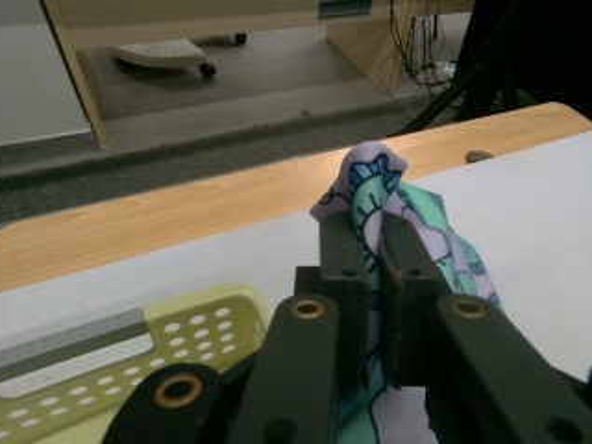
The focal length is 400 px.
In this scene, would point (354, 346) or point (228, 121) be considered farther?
point (228, 121)

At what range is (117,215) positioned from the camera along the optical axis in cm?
41.3

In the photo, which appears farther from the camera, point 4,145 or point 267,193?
point 4,145

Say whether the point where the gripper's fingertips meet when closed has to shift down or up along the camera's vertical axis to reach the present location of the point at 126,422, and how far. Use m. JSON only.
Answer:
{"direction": "down", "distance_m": 0.019}

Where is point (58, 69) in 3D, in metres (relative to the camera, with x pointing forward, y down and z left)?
(1.160, -0.428, 0.663)

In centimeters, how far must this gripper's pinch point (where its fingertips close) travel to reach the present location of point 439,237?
3.6

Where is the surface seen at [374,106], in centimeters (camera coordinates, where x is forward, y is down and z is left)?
(166.9, -48.5, -33.2)

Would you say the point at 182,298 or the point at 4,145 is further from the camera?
the point at 4,145

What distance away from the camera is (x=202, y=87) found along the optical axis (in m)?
1.660

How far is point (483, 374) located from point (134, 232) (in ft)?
1.282

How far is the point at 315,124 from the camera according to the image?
1563mm

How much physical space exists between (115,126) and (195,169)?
365 millimetres

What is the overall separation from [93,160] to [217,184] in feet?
3.497

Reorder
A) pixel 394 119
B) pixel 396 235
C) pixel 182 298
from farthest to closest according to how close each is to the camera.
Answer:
pixel 394 119 > pixel 182 298 > pixel 396 235

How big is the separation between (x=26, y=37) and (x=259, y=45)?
108.4cm

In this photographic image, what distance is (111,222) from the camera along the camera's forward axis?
40.7cm

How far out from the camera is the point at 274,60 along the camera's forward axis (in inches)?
73.22

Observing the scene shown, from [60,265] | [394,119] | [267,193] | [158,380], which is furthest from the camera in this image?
[394,119]

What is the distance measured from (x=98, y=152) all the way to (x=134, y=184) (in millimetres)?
196

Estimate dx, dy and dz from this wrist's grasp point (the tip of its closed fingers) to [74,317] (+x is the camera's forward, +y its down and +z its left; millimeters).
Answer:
(203, 65, 185)

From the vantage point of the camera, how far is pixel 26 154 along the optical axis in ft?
4.230

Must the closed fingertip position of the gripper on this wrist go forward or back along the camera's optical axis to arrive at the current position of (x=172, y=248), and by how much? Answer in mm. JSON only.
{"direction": "forward", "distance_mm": 252}

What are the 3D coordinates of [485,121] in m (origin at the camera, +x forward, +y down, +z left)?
(0.577, -0.150, -0.282)

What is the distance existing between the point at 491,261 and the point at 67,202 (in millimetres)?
1206

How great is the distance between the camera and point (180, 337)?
10.17 inches

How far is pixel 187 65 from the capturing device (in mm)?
1649

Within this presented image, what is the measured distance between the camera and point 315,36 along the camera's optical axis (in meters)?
2.058
